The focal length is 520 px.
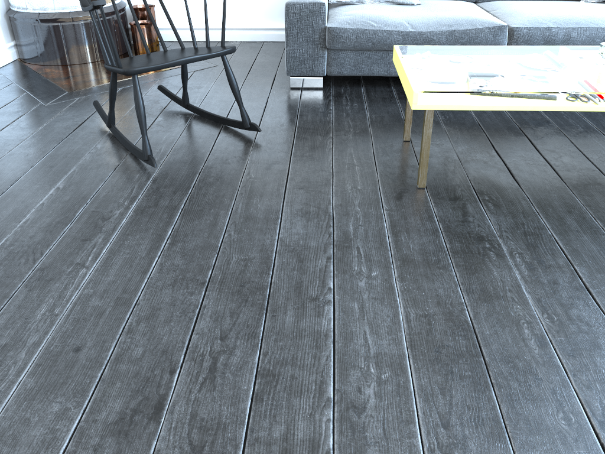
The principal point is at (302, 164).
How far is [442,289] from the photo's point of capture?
4.64 ft

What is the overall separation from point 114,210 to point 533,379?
1368 mm

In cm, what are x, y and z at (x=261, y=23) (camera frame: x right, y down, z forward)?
(-31, -106, 393)

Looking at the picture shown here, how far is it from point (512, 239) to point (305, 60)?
1610mm

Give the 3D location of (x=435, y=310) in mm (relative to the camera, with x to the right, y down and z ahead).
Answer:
(344, 375, 1345)

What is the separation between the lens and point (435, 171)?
6.68 ft

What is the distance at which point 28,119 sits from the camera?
8.43 ft

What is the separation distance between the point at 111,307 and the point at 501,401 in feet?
3.18

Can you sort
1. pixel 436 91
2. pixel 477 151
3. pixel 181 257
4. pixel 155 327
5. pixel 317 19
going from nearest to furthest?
pixel 155 327 → pixel 181 257 → pixel 477 151 → pixel 317 19 → pixel 436 91

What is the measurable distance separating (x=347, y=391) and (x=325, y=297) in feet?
1.00

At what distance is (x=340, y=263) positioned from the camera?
152 centimetres

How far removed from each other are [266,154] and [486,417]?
1.36m

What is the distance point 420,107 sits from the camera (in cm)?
170

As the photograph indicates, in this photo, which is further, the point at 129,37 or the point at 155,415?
the point at 129,37

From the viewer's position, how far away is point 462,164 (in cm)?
209

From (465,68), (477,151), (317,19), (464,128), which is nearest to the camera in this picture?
(477,151)

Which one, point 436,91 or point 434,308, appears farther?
point 436,91

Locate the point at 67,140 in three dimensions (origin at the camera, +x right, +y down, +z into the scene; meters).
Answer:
(-1.05, -0.11, 2.33)

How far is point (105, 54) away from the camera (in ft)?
7.05

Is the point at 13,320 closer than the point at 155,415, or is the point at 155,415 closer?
the point at 155,415

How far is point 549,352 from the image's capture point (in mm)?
1215

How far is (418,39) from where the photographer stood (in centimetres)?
275

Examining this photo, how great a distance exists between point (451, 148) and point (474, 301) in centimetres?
97
